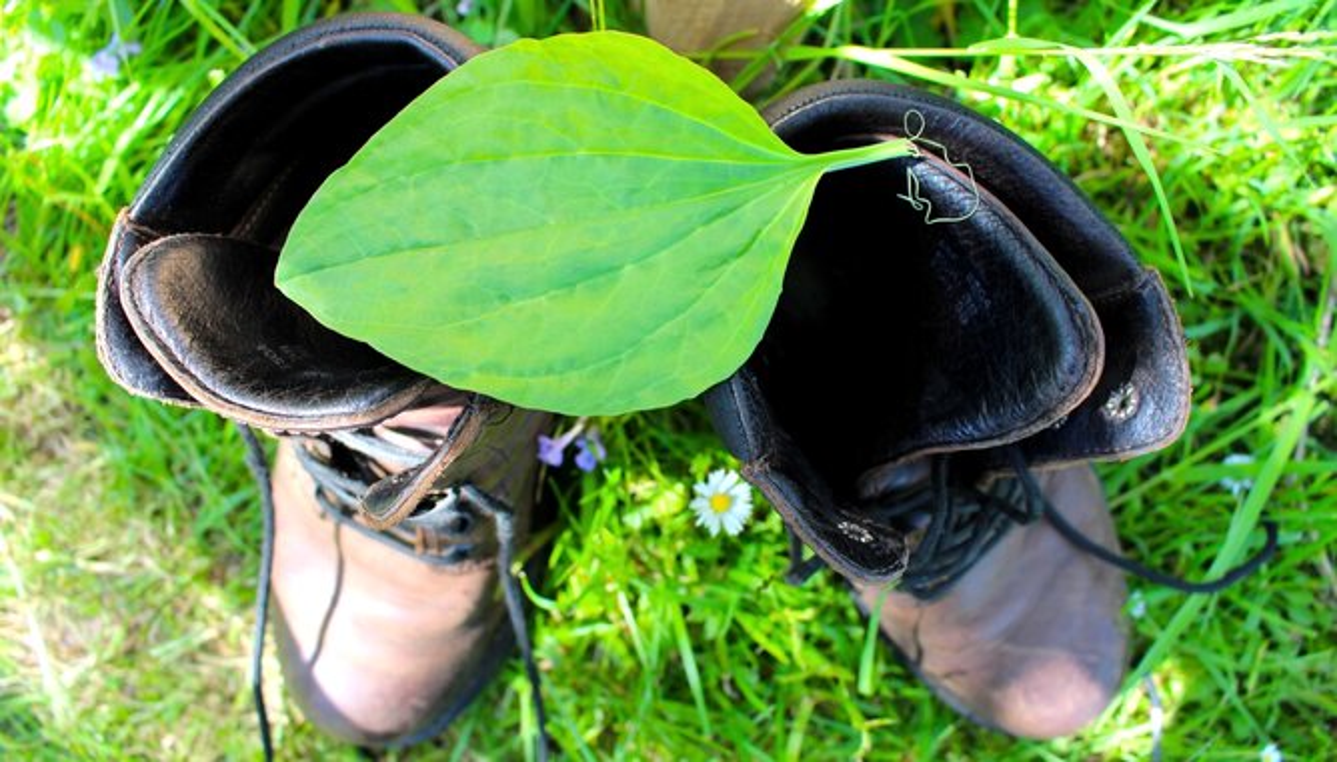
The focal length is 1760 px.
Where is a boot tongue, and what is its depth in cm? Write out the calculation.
Position in the image: (253, 339)
Edges: (125, 267), (389, 415)
Size in the image = sqrt((389 - 125)**2 + (415 - 267)**2) = 303 px
Actual size ~ 9.9 cm
Distance from the camera = focal length * actual size / size in the image = 1760 * 9.9 / 303 = 57.5 cm
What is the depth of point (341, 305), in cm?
52.9
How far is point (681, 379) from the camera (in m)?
0.55
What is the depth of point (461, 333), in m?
0.53
